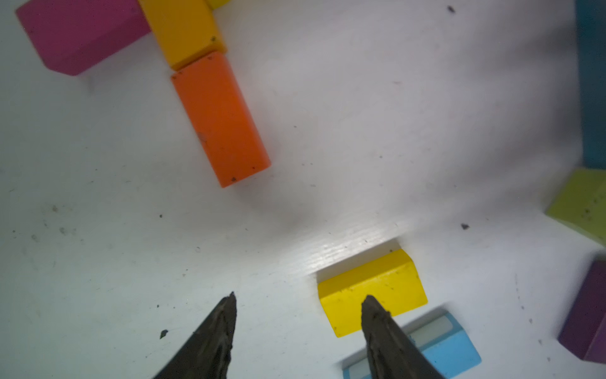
Please estimate how far the orange block at <219, 121> lies ahead of the gripper tips along its pointing axis. Roughly is fine. 53 millimeters
how much do we shift the wrist sideways to center the fingers on the orange block at <219, 121>
Roughly is fine. 43 millimeters to the left
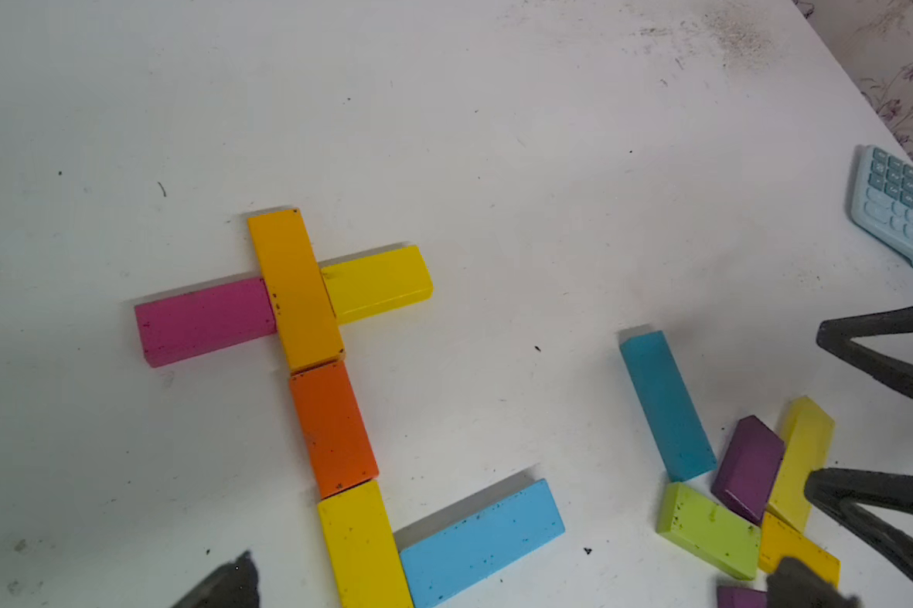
Please estimate how far the amber block at <295, 290> lies ahead of the gripper tips along its pointing axis. Roughly is fine. 196 millimeters
how much do we shift the wrist sideways to center the fingers on the orange block at <334, 429>
Roughly is fine. 91 millimeters to the left
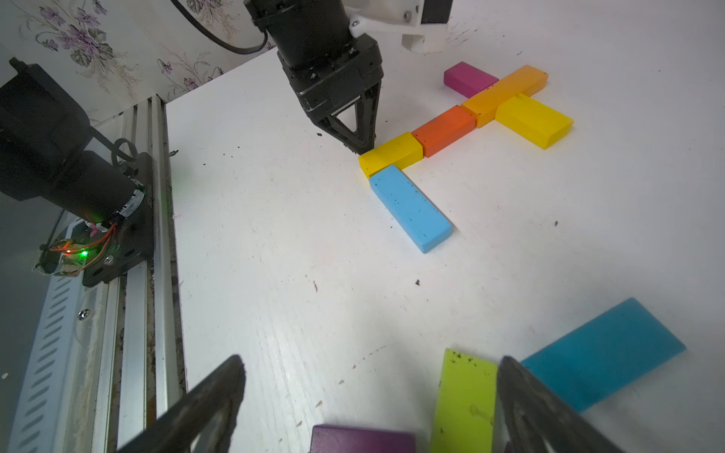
Please estimate how far the purple block at <363, 439> lies ahead of the gripper tips along its pointing axis. Roughly is fine. 15 millimeters
how much do we shift the wrist sideways to center the fingers on the light blue block at <409, 207>
Roughly is fine. 37 millimeters to the right
